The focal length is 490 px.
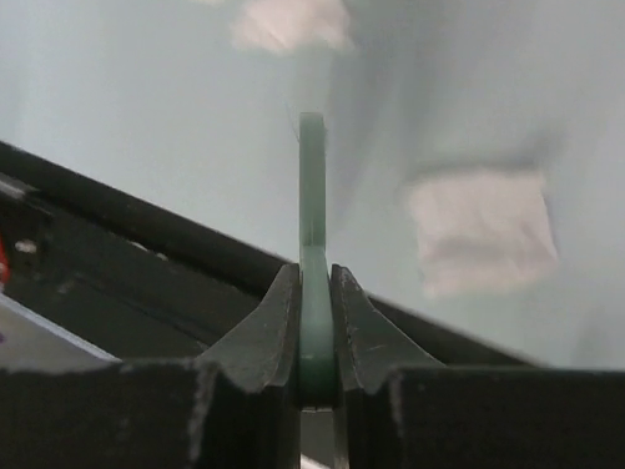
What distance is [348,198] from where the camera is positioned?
380 millimetres

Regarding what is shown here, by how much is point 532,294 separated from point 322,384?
0.29m

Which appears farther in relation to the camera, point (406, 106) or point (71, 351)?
point (71, 351)

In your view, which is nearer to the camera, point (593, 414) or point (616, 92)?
point (593, 414)

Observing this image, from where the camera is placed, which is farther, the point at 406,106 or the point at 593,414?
the point at 406,106

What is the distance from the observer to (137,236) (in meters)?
0.46

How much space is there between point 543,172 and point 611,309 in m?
0.11

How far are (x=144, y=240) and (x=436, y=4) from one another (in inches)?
12.51

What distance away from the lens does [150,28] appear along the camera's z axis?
41.4cm

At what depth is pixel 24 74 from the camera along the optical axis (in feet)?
1.54

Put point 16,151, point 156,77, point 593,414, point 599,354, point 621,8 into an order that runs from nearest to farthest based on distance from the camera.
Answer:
point 593,414
point 621,8
point 599,354
point 156,77
point 16,151

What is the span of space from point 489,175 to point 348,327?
0.28 m

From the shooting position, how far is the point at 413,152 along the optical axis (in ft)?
1.17

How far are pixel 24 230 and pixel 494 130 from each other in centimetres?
44.7

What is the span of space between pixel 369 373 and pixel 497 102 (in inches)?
12.07

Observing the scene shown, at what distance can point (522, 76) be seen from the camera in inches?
12.74

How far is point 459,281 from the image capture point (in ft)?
1.18

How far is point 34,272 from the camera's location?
1.616 ft

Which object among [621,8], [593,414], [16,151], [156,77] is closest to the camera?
[593,414]

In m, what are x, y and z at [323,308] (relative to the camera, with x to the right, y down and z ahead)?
(0.002, 0.017, 0.112)

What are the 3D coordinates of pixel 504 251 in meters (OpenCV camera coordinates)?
(0.136, 0.011, 0.344)

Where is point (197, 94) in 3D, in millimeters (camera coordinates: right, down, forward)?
(-98, -120, 408)

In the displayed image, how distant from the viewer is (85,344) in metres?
0.49
